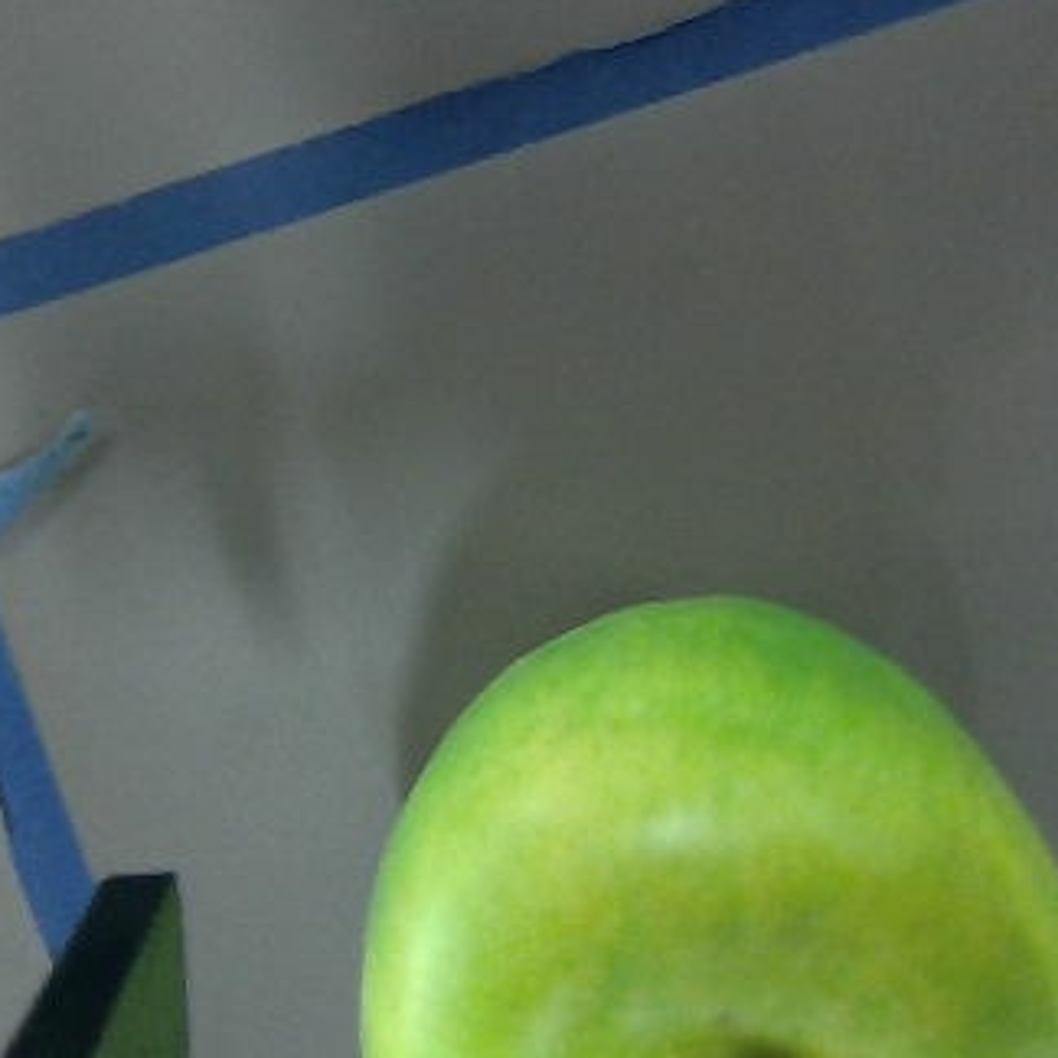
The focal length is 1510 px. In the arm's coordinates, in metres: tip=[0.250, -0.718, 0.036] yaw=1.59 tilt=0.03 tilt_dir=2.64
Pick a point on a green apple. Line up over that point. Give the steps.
Green apple: pixel (710, 889)
Spot straight below the gripper: (635, 901)
Gap right in the image ~ 0.007 m
Gap up in the image ~ 0.006 m
Image right, in the arm's axes = (cos(yaw), sin(yaw)) = (cos(1.59), sin(1.59)) = (-0.019, 1.000)
Image up, in the arm's axes = (-sin(yaw), cos(yaw)) = (-1.000, -0.019)
Move = gap right * image right + gap up * image up = 0.007 * (-0.019, 1.000) + 0.006 * (-1.000, -0.019) = (-0.006, 0.007) m
Goal = tip + move = (0.250, -0.718) + (-0.006, 0.007) = (0.244, -0.711) m
Length of the move = sqrt((-0.006)**2 + 0.007**2) = 0.009 m
Lined up already (within 0.02 m)? 0.009 < 0.02, so yes
